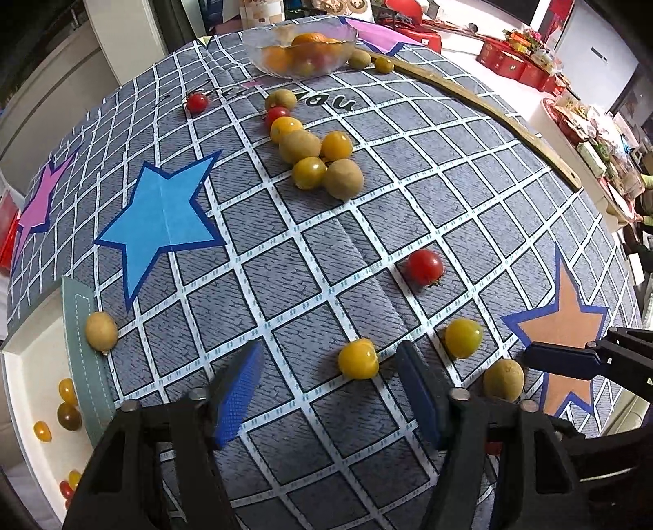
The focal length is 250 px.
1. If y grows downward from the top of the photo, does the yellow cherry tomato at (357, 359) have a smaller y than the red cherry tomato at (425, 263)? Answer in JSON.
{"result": "no"}
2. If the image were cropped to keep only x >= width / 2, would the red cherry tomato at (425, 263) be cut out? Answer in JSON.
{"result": "no"}
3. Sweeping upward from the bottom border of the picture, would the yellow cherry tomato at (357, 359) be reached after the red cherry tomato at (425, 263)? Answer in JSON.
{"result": "no"}
